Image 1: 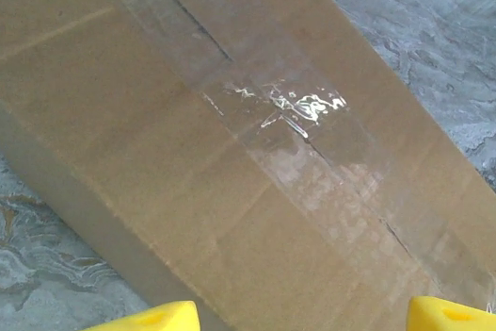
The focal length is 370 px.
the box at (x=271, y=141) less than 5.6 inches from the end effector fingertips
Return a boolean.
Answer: True
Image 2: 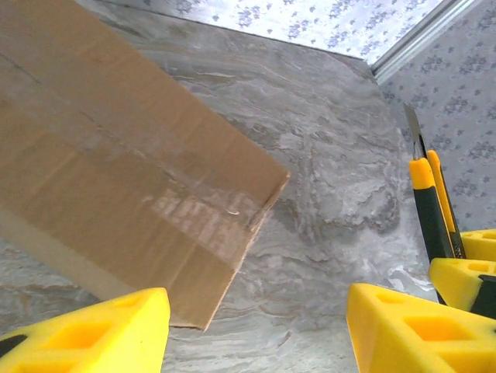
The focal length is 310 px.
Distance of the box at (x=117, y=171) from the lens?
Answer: 7.0 inches.
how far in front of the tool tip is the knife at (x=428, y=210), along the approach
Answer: 4.3 inches.
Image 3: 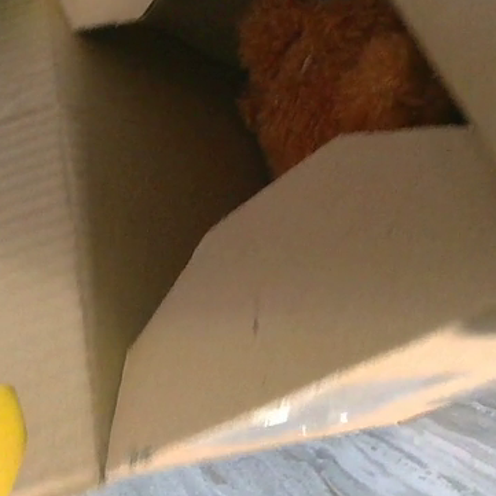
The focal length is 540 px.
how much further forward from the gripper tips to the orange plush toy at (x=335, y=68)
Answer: 5.5 inches.
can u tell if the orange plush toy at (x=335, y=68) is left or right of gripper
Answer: Right.
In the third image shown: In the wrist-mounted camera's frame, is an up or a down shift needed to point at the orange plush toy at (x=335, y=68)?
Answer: Up.
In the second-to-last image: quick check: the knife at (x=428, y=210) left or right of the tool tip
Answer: Right.
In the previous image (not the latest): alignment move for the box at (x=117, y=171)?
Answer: 3.2 inches to the left, then 0.1 inches up.
